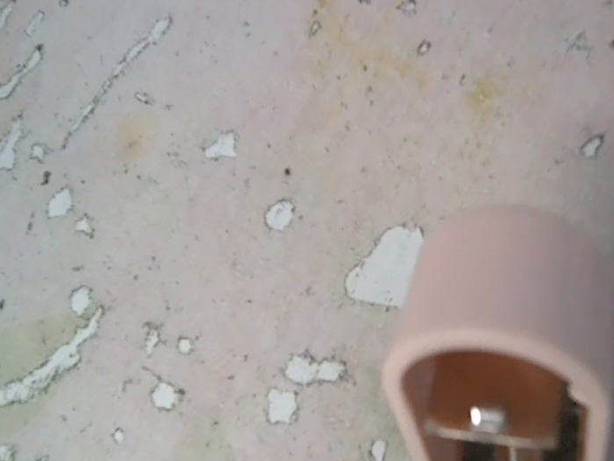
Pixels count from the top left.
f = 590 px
- Let me know whether the spot at pixel (127,156) is farther from the camera than 8 centimeters.
(A) No
(B) Yes
- (B) Yes
- How far would I have to move to get from the spot at pixel (389,199) to the spot at pixel (177,226) in a straight line?
(A) 1.8 centimeters
(B) 3.1 centimeters
(C) 5.4 centimeters
- (C) 5.4 centimeters
- Let me know the depth of the spot at pixel (177,226).
(A) 30.0 centimeters
(B) 8.0 centimeters
(C) 4.1 centimeters
(D) 15.5 centimeters
- (D) 15.5 centimeters
- What's the camera-distance offset of the spot at pixel (116,159) beyond the spot at pixel (566,12)?
(A) 2.1 centimeters
(B) 4.4 centimeters
- (B) 4.4 centimeters
- What depth would a depth sensor at the camera report for the spot at pixel (583,214)?
(A) 41.8 centimeters
(B) 26.9 centimeters
(C) 17.4 centimeters
(D) 11.2 centimeters
- (D) 11.2 centimeters
